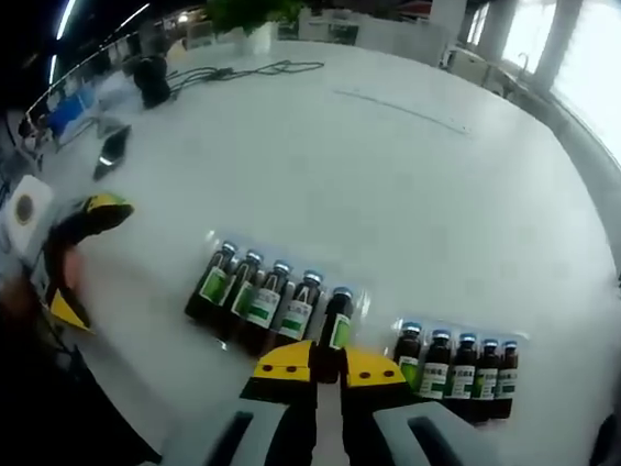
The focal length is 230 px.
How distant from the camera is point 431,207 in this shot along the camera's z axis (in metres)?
0.228

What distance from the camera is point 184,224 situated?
0.217 meters

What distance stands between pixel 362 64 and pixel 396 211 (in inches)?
24.56

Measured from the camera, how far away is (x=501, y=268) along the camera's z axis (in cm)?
18.1

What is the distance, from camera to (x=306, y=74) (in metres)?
0.488

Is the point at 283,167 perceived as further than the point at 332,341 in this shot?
Yes

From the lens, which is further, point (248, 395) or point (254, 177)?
point (254, 177)

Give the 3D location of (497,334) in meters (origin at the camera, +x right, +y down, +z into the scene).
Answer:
(0.162, 0.091, 0.143)

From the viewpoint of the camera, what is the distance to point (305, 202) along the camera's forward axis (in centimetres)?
23.1

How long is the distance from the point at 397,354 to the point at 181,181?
0.952 ft

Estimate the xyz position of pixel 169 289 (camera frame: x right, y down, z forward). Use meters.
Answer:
(-0.126, 0.049, 0.177)

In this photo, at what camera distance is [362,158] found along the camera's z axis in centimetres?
27.4

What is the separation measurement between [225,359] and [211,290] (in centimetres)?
5.2

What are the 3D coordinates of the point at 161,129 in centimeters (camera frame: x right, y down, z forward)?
(-29.5, -19.8, 35.3)

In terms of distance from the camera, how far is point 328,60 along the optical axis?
0.585 meters

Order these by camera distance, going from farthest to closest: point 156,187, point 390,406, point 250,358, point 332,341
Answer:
point 156,187 > point 250,358 > point 332,341 > point 390,406

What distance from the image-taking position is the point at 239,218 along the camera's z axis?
22.1 cm

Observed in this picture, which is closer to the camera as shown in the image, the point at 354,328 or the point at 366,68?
the point at 354,328

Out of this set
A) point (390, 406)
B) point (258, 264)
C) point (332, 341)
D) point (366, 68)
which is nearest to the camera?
point (390, 406)

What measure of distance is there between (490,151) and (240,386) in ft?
1.614

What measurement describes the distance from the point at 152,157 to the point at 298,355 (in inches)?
14.38

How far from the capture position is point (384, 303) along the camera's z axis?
170mm

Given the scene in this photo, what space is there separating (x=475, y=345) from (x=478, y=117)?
1.777 ft
